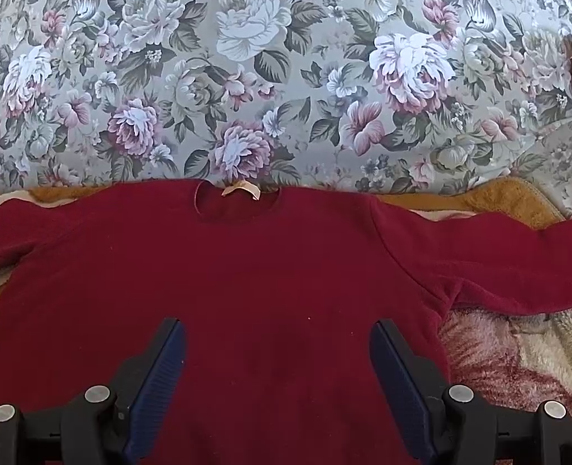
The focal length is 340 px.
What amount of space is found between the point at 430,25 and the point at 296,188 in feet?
0.986

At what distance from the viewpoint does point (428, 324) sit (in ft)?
0.692

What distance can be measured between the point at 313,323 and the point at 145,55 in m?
0.411

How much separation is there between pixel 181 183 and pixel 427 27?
39.5cm

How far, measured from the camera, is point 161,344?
0.310ft

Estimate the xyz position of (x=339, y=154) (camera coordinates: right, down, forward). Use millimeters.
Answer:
(67, -97, 418)

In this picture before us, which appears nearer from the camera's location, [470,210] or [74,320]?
[74,320]

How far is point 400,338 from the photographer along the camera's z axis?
0.325 ft

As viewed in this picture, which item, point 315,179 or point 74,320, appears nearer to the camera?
point 74,320

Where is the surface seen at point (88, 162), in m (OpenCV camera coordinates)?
(-0.280, -0.101, 0.428)

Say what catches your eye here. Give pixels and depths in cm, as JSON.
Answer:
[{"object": "dark red long-sleeved sweater", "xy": [247, 287], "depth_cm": 25.1}]

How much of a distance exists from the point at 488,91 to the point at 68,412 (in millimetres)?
519

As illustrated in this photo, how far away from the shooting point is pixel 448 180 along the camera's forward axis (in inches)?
16.49

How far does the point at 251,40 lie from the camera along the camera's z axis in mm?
400

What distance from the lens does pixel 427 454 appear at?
0.062 meters

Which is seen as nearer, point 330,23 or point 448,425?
point 448,425

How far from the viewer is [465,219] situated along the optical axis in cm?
31.2

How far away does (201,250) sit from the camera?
0.295m
